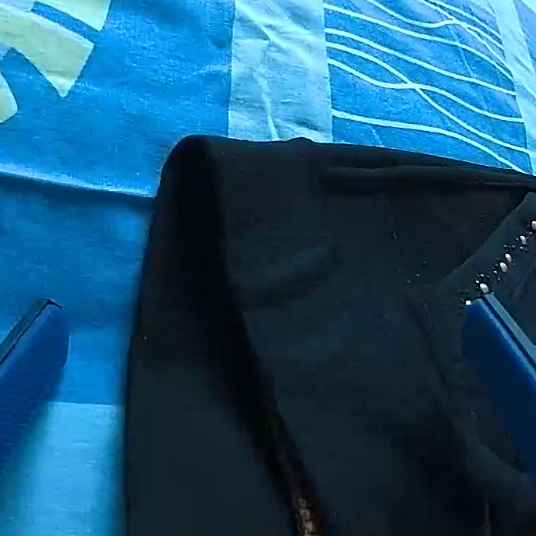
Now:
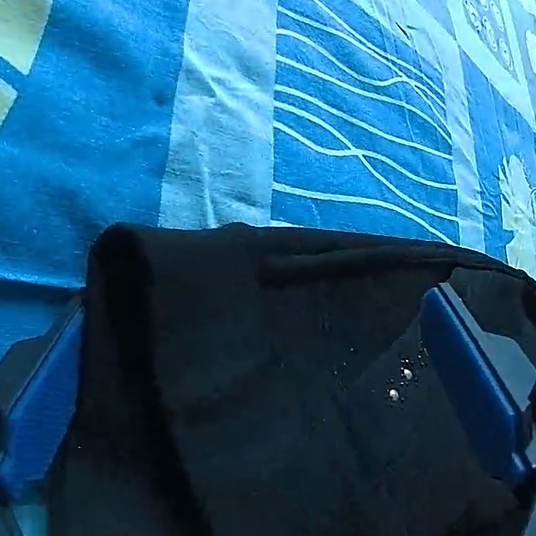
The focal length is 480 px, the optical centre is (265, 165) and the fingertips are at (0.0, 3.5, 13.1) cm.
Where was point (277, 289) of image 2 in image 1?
[339, 196]
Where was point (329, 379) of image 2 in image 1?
[400, 283]
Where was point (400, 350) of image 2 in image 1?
[473, 266]
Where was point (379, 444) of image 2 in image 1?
[455, 350]
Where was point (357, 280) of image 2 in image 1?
[420, 195]
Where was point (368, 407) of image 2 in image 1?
[441, 314]
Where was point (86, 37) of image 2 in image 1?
out of view
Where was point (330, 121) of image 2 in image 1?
[384, 59]
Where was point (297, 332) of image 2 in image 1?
[362, 235]
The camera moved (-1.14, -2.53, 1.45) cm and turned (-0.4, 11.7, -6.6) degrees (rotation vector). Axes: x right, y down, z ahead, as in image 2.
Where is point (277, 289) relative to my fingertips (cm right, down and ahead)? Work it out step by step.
Same point in image 1: (339, 196)
Lens distortion: small
With the camera's turn undone = (339, 196) rotated by (0.4, -11.7, 6.6) degrees = (237, 195)
Disparity in y = 195 - 289 = -94 px
Pixels from centre = 195 - 165 = 30 px
Depth = (focal length * move down - pixels from centre * move ahead) / disparity = (480 * (-2.53) - 30 * 1.45) / (-94) = (-1214.4 - 43.5) / (-94) = -1257.9 / (-94) = 13.4 cm
Right of the camera = (x - centre x) * depth / focal length = (277 - 265) * 13.4 / 480 = 0.3 cm
Down from the camera = (y - centre y) * depth / focal length = (289 - 165) * 13.4 / 480 = 3.5 cm
From the fingertips = (right, down, depth) - fingertips = (0.3, 3.5, 13.4) - (0.0, 3.5, 13.1) = (0.3, 0.0, 0.3) cm
Between the fingers? yes
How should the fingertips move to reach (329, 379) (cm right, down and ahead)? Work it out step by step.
Same point in image 1: (400, 283)
Lens distortion: too large to triangulate
Depth by eye ~ 14.3 cm
Right of the camera ~ 2.1 cm
Down from the camera ~ 6.9 cm
From the fingertips = (right, down, depth) - fingertips = (2.1, 6.9, 14.3) - (0.0, 3.5, 13.1) = (2.1, 3.4, 1.2) cm
Between the fingers? no
